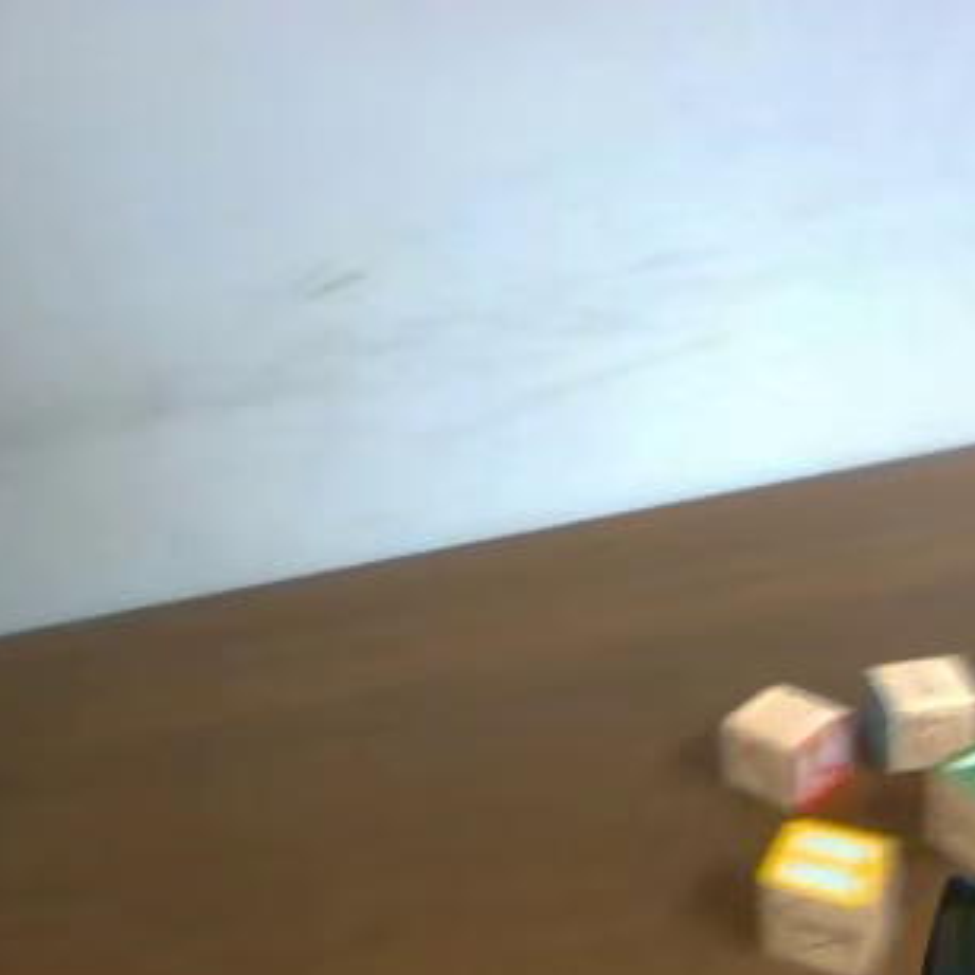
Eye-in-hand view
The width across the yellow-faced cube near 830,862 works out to 4.0 cm.
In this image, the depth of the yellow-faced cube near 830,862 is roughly 30.7 cm.
